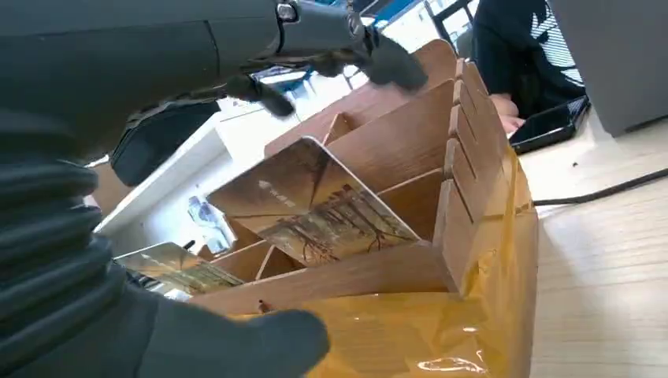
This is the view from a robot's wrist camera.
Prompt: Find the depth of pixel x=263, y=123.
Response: around 60.7 centimetres

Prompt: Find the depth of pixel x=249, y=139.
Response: around 57.5 centimetres

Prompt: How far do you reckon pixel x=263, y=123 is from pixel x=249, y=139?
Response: around 5.0 centimetres

